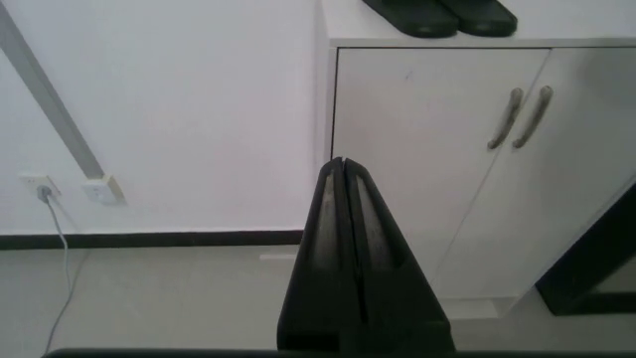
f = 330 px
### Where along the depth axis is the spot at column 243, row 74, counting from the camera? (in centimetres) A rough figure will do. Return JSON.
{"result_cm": 61}

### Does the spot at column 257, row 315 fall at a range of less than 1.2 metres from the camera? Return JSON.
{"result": true}

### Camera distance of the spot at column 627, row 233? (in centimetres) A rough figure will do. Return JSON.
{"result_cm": 64}

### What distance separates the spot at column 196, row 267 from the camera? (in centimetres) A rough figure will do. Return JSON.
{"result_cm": 91}

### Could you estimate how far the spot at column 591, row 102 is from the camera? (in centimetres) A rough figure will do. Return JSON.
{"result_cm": 40}

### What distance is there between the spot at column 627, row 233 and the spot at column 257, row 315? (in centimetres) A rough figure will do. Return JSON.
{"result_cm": 83}

